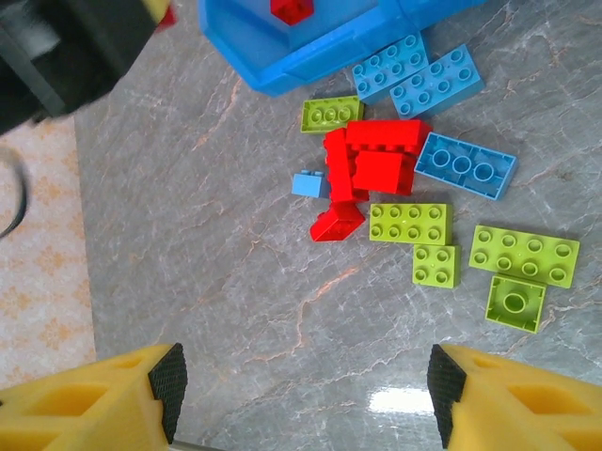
Which way should the camera pan to push the light blue brick at pixel (480, 169) out of the frame as quickly as possible: right or left?
Answer: left
If you rotated this photo by 180 degrees, would the light blue brick at pixel (480, 169) be the higher of the two, compared with the yellow-green plastic brick at pixel (542, 258)?
Answer: no
Say the yellow-green plastic brick at pixel (542, 258) is blown rightward. Does it drift toward the edge or the middle of the image?
Answer: the edge
